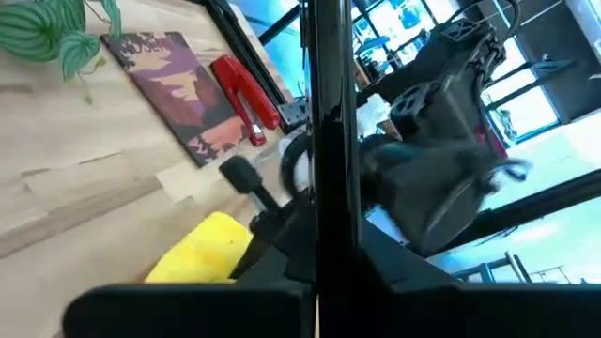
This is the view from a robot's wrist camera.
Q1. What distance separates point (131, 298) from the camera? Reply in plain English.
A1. It's roughly 3.4cm from the lens.

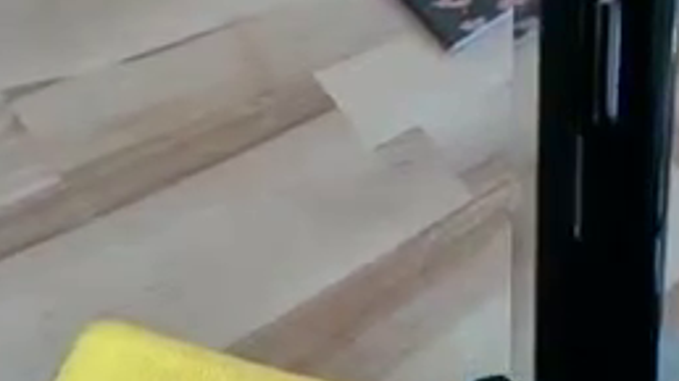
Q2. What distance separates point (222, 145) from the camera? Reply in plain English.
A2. It's roughly 38.6cm from the lens.

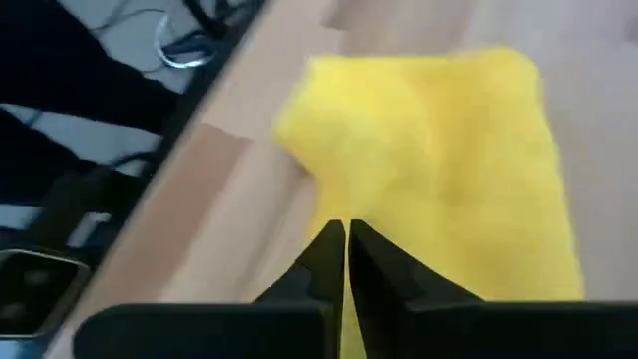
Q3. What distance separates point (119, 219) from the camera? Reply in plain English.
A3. It's roughly 20.5cm from the lens.

